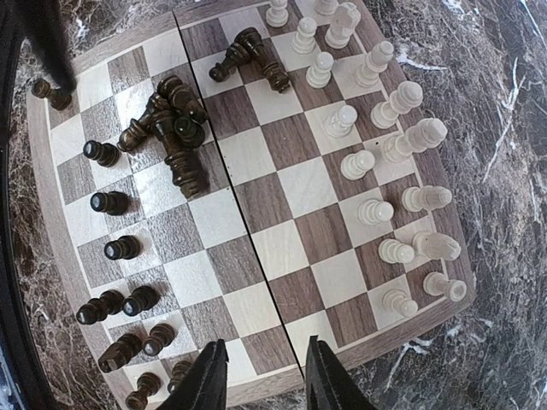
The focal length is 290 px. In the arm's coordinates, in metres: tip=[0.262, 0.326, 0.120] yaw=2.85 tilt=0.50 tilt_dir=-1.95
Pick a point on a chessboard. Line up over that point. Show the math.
Chessboard: pixel (262, 264)
Spot straight below the gripper: (261, 296)
Offset right in the picture ≈ 0.001 m
Offset up in the picture ≈ 0.020 m
Picture right, in the arm's axes = (cos(yaw), sin(yaw)) = (cos(2.85), sin(2.85)) = (-0.958, 0.287)
Picture up, in the arm's axes = (-sin(yaw), cos(yaw)) = (-0.287, -0.958)
Move = offset right × picture right + offset up × picture up = 0.001 × (-0.958, 0.287) + 0.020 × (-0.287, -0.958) = (-0.007, -0.019) m
Goal = tip + move = (0.262, 0.326) + (-0.007, -0.019) = (0.255, 0.307) m
Length of the move = √((-0.007)² + (-0.019)²) = 0.02025 m
Lined up to begin with (within 0.02 m)? 0.02025 ≥ 0.02, so no
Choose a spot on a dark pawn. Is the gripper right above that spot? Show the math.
Dark pawn: pixel (94, 312)
Spot straight below the gripper: (261, 296)
Offset right in the picture ≈ -0.095 m
Offset up in the picture ≈ -0.006 m
Picture right, in the arm's axes = (cos(yaw), sin(yaw)) = (cos(2.85), sin(2.85)) = (-0.958, 0.287)
Picture up, in the arm's axes = (-sin(yaw), cos(yaw)) = (-0.287, -0.958)
Move = offset right × picture right + offset up × picture up = -0.095 × (-0.958, 0.287) + (-0.006) × (-0.287, -0.958) = (0.093, -0.022) m
Goal = tip + move = (0.262, 0.326) + (0.093, -0.022) = (0.355, 0.304) m
Length of the move = √(0.093² + (-0.022)²) = 0.096 m
Lined up (within 0.02 m)? 0.096 ≥ 0.02, so no
